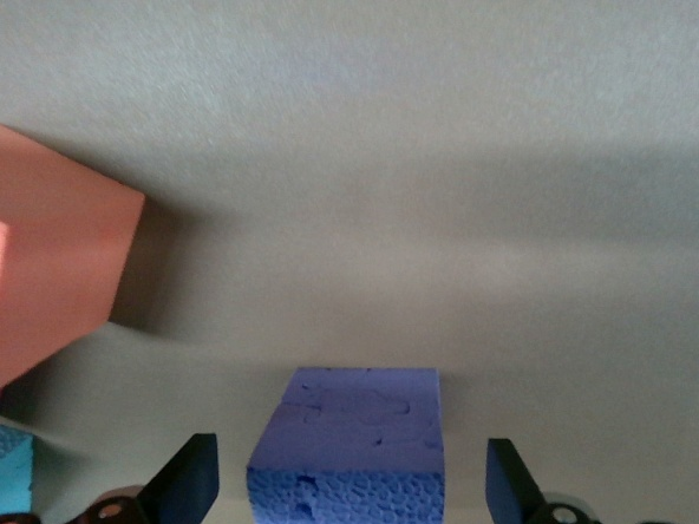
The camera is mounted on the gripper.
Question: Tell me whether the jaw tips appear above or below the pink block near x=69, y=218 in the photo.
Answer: below

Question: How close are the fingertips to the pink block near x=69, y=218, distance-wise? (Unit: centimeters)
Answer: 12.0

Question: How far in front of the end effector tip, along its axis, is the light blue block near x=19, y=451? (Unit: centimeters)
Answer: 4.1

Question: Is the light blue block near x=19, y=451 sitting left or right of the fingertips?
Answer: left

